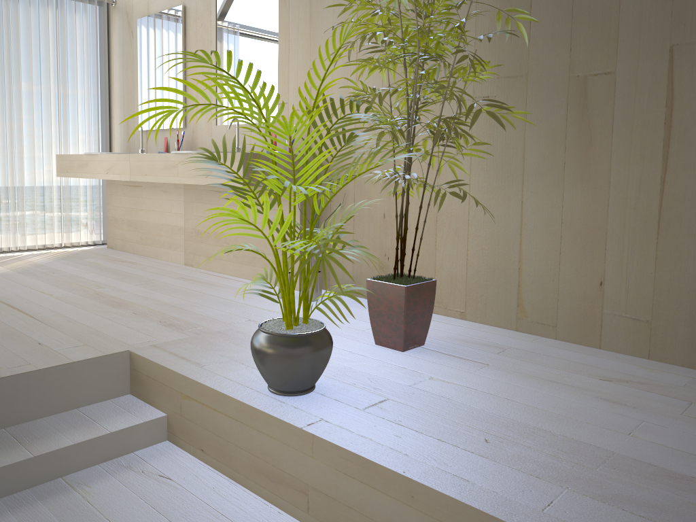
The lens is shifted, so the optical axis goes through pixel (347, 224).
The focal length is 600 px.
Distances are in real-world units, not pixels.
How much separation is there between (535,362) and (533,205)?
0.69m

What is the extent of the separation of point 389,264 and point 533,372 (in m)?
1.16

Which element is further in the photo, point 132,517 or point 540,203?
point 540,203

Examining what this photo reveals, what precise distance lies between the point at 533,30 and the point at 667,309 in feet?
4.07

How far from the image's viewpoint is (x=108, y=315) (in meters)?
2.81

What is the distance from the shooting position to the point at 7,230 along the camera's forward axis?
457 cm

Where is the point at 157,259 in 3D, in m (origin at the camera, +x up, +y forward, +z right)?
(-0.26, 4.49, -1.42)

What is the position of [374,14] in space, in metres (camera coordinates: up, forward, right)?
(0.80, 2.28, 0.10)

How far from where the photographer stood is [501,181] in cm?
267

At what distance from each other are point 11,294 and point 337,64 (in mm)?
2147

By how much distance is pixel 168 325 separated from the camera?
2641 millimetres

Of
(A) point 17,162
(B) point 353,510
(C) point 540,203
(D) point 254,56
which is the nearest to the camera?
(B) point 353,510

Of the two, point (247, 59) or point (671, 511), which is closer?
point (671, 511)

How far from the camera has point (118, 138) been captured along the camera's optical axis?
5115 mm

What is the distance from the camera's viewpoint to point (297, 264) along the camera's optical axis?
3.43m

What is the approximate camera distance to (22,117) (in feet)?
15.0

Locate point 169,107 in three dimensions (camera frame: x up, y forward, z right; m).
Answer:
(0.35, 1.78, -0.53)

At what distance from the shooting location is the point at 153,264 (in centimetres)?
430

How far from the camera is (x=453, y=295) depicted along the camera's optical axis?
2.88 meters

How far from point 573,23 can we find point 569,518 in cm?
190

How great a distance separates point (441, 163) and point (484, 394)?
1039 mm

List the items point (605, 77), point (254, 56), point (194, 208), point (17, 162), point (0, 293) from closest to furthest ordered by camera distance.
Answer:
point (605, 77) < point (0, 293) < point (254, 56) < point (194, 208) < point (17, 162)

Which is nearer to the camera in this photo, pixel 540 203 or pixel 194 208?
pixel 540 203
